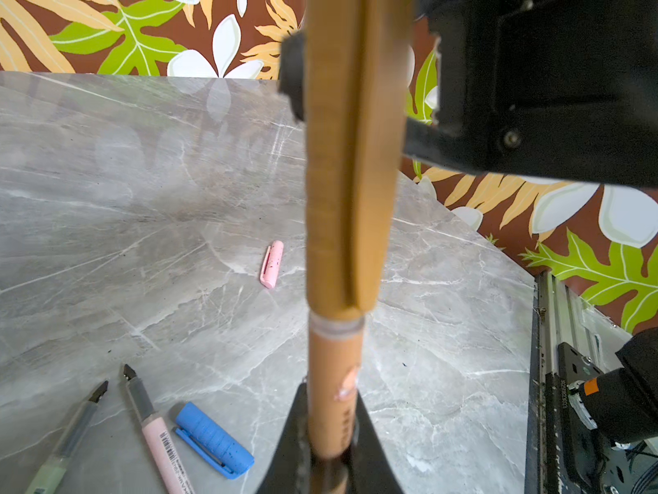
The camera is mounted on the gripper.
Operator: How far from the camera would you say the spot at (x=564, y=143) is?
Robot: 8.3 cm
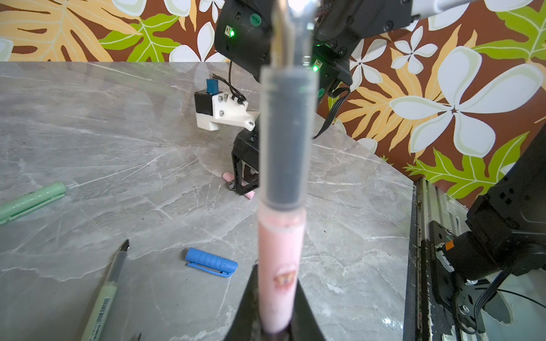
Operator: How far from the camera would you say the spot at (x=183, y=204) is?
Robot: 26.0 cm
